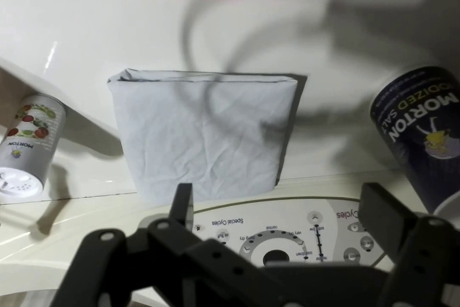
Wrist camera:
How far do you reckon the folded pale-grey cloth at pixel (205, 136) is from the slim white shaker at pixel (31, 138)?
15.2 cm
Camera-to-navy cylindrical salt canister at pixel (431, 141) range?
26.9 cm
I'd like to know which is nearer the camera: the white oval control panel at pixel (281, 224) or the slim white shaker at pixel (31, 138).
The slim white shaker
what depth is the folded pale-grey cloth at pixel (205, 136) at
31.6 cm
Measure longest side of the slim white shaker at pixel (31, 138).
9.8 cm
